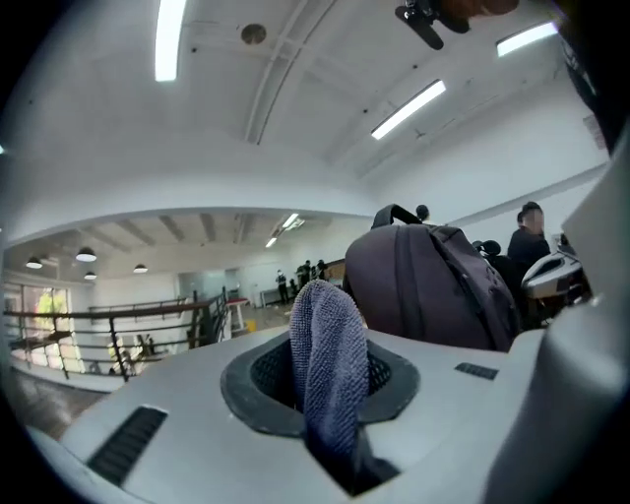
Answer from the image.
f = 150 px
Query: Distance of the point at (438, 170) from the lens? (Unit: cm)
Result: 222.9 centimeters.
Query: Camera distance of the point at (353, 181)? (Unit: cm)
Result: 326.7 centimeters.
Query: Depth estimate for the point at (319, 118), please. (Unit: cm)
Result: 199.8 centimeters.
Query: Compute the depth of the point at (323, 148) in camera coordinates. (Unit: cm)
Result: 267.1 centimeters.
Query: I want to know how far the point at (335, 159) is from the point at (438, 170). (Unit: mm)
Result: 2112 millimeters.
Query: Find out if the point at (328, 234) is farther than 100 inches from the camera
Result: Yes.
